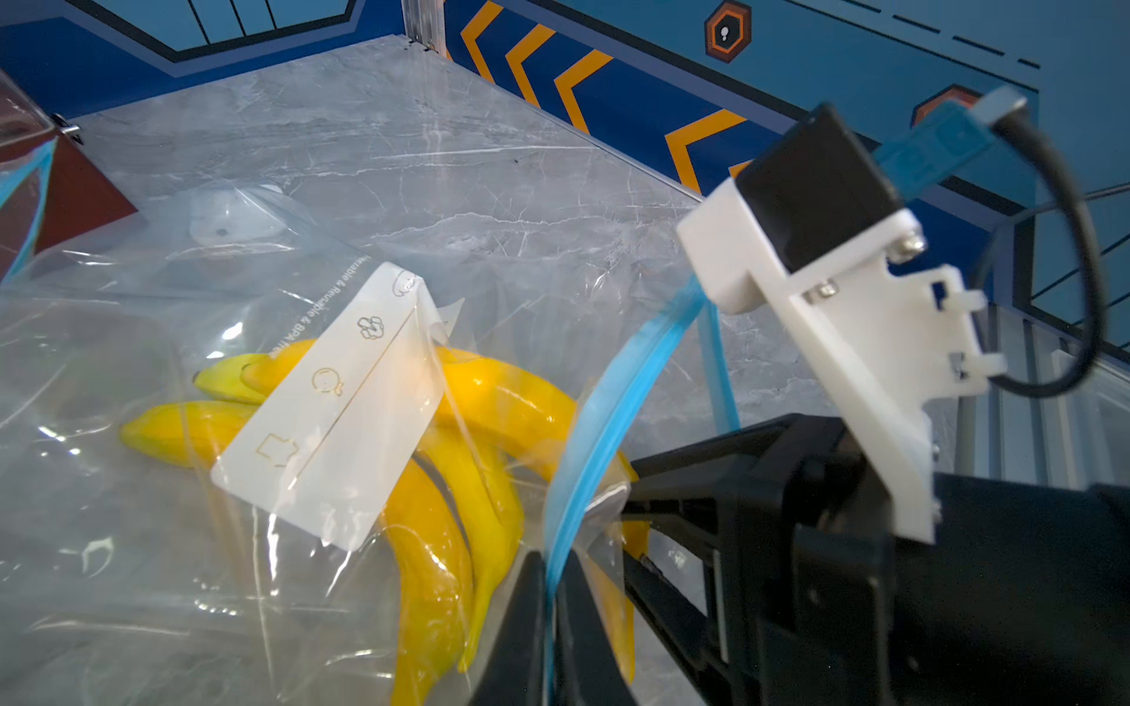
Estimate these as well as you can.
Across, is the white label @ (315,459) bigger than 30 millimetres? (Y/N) Y
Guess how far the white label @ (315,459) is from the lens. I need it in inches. 5.9 inches or so.
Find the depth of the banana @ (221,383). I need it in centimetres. Estimated at 19.8 centimetres.
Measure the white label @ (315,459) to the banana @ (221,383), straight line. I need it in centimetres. Around 9.3 centimetres, point to point.
